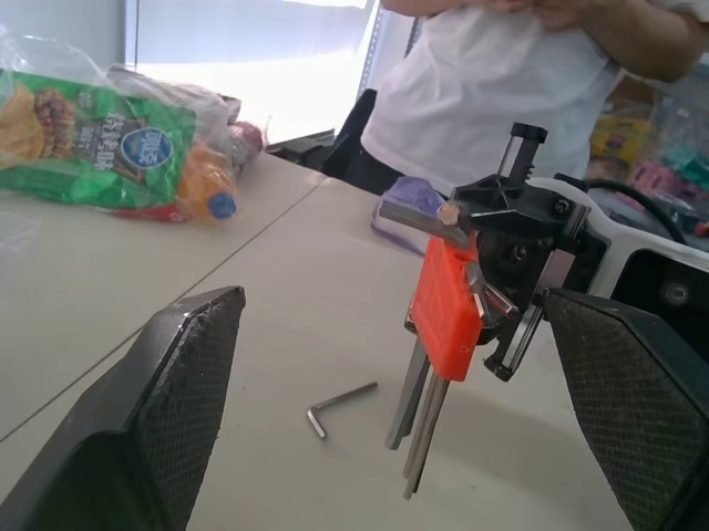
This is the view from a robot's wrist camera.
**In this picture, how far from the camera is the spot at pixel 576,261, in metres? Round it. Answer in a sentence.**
The range from the camera to the spot at pixel 576,261 is 0.17 m.

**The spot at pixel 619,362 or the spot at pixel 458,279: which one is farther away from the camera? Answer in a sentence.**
Looking at the spot at pixel 619,362 and the spot at pixel 458,279, the one further back is the spot at pixel 458,279.

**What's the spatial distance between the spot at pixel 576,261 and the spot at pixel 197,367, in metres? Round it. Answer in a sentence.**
The vector from the spot at pixel 576,261 to the spot at pixel 197,367 has a length of 0.15 m.

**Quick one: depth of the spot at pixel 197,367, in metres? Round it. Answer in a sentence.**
The scene depth at the spot at pixel 197,367 is 0.07 m.

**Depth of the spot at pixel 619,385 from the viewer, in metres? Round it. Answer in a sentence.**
Along the camera's viewing axis, the spot at pixel 619,385 is 0.07 m out.

